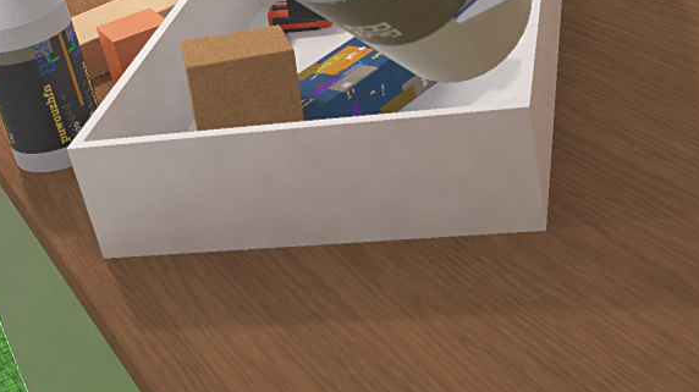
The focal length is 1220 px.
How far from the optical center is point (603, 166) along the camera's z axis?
707 millimetres

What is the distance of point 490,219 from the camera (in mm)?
663

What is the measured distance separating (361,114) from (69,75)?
20.4 centimetres

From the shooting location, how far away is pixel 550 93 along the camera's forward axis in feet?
2.491

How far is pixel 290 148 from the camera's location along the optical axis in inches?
26.04

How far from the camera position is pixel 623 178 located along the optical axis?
0.691 meters

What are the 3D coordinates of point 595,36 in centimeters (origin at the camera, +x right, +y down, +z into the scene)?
(17.3, -11.2, 86.2)

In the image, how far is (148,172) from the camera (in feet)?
2.251

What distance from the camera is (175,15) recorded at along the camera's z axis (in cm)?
84.5

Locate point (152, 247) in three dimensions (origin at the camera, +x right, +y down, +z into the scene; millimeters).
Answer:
(-116, 30, 713)

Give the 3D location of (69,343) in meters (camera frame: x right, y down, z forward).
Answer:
(-0.352, 0.186, 1.529)

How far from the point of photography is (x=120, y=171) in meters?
0.689

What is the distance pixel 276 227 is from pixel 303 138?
6.2cm

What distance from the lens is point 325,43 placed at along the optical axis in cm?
93.8
